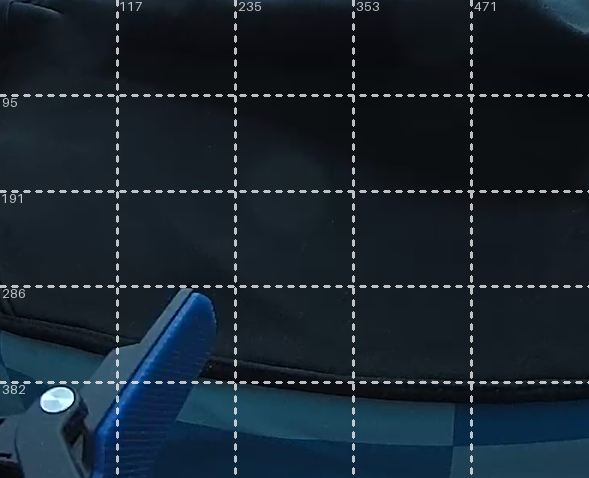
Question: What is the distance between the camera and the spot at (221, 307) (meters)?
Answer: ~0.209 meters

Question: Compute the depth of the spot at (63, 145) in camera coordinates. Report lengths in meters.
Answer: ~0.280 meters

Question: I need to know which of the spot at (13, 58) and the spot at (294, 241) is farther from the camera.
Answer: the spot at (13, 58)

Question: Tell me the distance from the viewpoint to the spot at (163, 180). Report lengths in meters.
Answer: ~0.249 meters

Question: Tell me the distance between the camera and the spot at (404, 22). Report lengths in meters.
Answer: ~0.225 meters

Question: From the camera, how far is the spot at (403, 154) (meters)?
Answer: ~0.227 meters

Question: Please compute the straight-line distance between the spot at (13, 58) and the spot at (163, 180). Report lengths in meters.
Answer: ~0.219 meters

